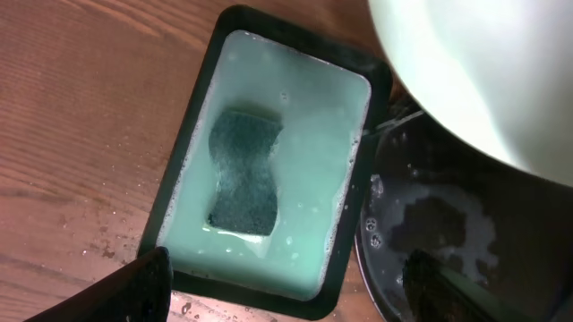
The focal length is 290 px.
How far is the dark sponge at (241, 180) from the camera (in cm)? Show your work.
Physical size ≈ 11.9 cm
Endpoints: (239, 232), (246, 112)
Size in pixels = √((246 − 239)² + (232 − 112)²) = 120 px
Depth = focal length × physical size / size in pixels = 290 × 11.9 / 120 = 28.8 cm
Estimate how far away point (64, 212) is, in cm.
27.0
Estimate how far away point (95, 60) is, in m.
0.285
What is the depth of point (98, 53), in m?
0.286
